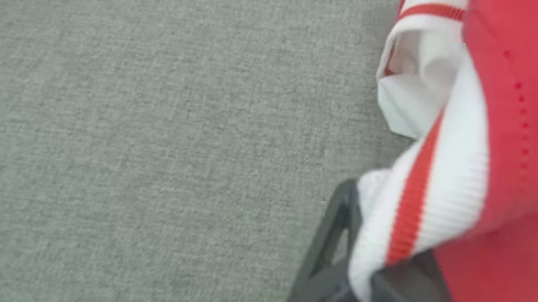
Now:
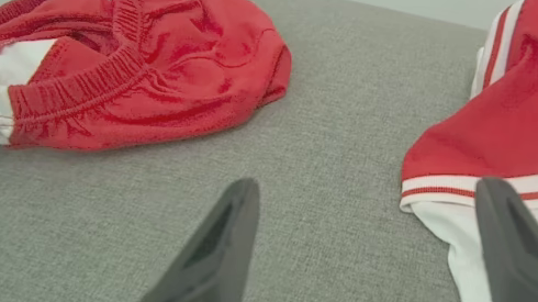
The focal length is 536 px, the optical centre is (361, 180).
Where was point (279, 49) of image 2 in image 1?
out of view
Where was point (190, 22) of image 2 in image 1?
out of view
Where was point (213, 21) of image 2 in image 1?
out of view
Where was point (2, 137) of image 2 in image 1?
out of view
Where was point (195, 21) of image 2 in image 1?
out of view
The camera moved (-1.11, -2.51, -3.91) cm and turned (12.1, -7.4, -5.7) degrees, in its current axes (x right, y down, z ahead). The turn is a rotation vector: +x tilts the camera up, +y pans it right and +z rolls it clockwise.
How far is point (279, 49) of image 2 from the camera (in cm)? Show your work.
Same point in image 1: out of view, so can't triangulate
Depth by eye ≈ 31.7 cm
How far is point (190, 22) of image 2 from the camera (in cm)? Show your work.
Same point in image 1: out of view, so can't triangulate
Depth by eye ≈ 34.8 cm
